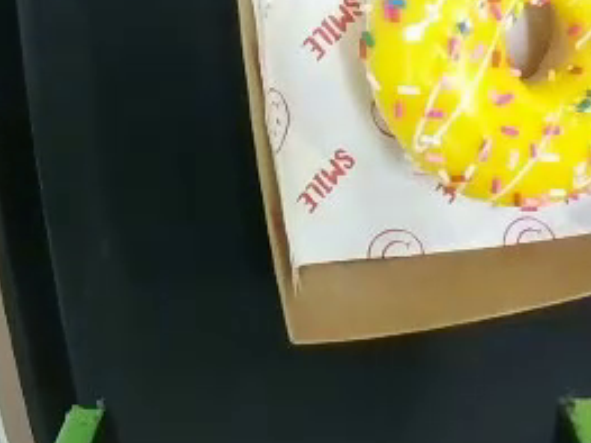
Operator: What's the distance from my viewpoint to the tray at (x=91, y=64) (millimetres)?
Robot: 220 mm
Operator: Measure the straight-line distance from the spot at pixel (x=302, y=75) to the tray at (x=91, y=64). Give it in millimetres.
Robot: 60 mm
Operator: What's the as-the-crow-flies distance from the spot at pixel (x=331, y=246) to the spot at pixel (x=138, y=228) (millimetres)?
Robot: 58 mm
